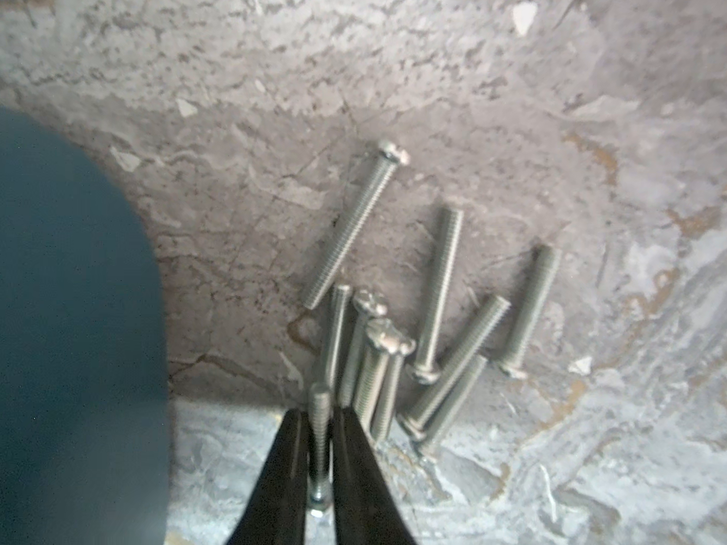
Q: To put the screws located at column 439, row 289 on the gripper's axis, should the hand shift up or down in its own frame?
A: up
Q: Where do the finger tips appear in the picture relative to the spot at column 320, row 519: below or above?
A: above
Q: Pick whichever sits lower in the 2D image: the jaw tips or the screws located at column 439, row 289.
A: the jaw tips
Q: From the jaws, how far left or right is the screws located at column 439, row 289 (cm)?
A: 2.8 right
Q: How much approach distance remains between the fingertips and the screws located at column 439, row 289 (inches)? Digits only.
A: 0.4
